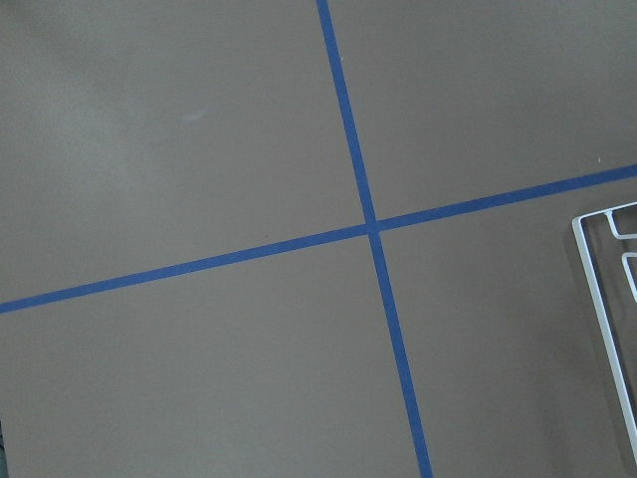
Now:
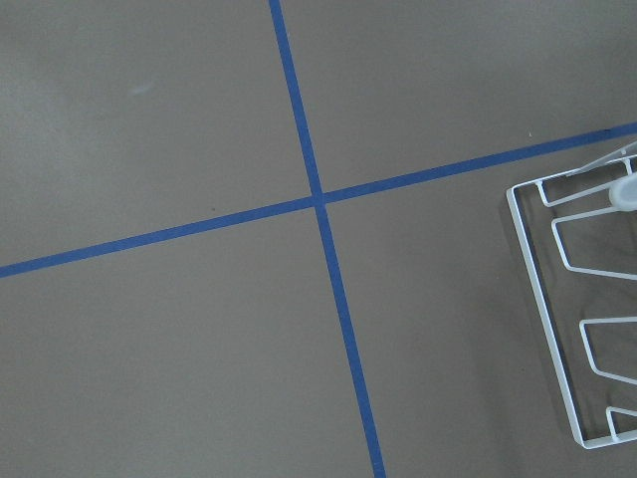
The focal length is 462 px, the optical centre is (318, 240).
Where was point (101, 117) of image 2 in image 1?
[156, 143]
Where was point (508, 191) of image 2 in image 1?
[574, 221]
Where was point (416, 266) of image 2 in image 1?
[474, 297]
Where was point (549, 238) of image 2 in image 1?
[619, 272]
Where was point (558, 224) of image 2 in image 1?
[630, 258]
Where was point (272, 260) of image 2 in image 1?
[325, 288]
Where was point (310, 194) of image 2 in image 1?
[363, 222]
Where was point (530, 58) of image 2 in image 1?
[599, 76]
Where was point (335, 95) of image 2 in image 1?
[390, 119]
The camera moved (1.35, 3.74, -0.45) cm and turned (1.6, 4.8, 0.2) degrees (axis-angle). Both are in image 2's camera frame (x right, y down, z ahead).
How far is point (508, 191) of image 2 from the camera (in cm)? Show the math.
Match in image 1: (574, 221)
Lens distortion: small
Without the rotation = (574, 221) rotated by (-1.6, -4.8, -0.2) degrees = (525, 234)
Parallax in y = 234 - 191 = 43 px
Pixels from centre = 234 - 240 = -6 px
Depth = (focal length * move down - pixels from centre * move ahead) / parallax = (462 * 3.74 - (-6) * (-0.45)) / 43 = (1727.88 - 2.7) / 43 = 1725.18 / 43 = 40.1 cm
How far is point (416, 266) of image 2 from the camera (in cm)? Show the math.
Match in image 1: (474, 297)
Lens distortion: small
Without the rotation = (474, 297) rotated by (-1.6, -4.8, -0.2) degrees = (433, 308)
Parallax in y = 308 - 266 = 42 px
Pixels from centre = 308 - 240 = 68 px
Depth = (focal length * move down - pixels from centre * move ahead) / parallax = (462 * 3.74 - 68 * (-0.45)) / 42 = (1727.88 - (-30.6)) / 42 = 1758.48 / 42 = 41.9 cm
